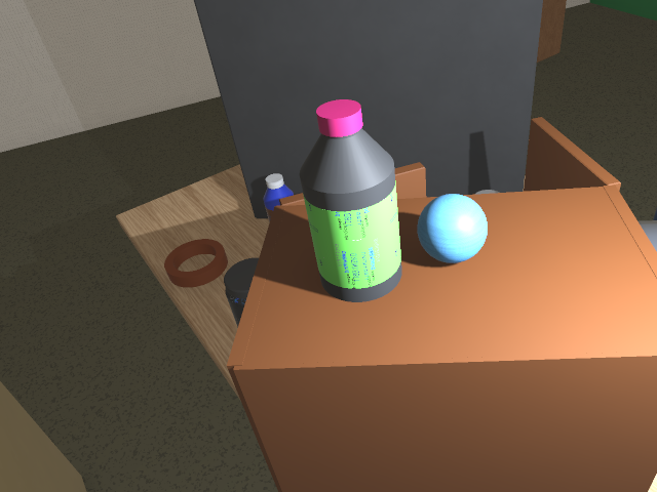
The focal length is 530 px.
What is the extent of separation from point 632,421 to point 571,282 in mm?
113

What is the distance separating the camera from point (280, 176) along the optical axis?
93.2cm

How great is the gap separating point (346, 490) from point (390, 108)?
59.5 cm

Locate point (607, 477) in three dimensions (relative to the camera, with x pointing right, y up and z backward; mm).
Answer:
(237, -197, -433)

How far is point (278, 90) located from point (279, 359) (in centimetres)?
60.4

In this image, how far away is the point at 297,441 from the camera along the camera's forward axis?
1.422ft

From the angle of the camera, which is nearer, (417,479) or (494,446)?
(494,446)

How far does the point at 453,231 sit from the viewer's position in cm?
39.8

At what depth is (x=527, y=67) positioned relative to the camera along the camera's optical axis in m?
0.78

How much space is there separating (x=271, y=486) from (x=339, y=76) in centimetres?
101.1

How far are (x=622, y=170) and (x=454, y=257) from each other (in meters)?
2.14

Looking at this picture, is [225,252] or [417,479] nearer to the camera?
[417,479]

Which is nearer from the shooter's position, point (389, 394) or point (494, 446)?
point (389, 394)

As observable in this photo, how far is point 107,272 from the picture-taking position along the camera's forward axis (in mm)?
2126

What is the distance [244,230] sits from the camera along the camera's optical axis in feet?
3.41

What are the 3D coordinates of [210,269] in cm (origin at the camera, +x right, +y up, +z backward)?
(-20.0, -4.0, -91.9)

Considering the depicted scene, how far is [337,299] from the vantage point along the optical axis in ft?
1.38

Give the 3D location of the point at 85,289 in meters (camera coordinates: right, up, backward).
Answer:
(-0.913, -0.165, -2.059)

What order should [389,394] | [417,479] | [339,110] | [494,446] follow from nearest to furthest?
[339,110] → [389,394] → [494,446] → [417,479]

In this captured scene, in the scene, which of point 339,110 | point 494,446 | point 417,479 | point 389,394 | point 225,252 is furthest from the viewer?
point 225,252

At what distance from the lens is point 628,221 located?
17.42 inches

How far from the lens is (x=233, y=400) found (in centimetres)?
155.2

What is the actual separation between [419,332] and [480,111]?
22.08 inches
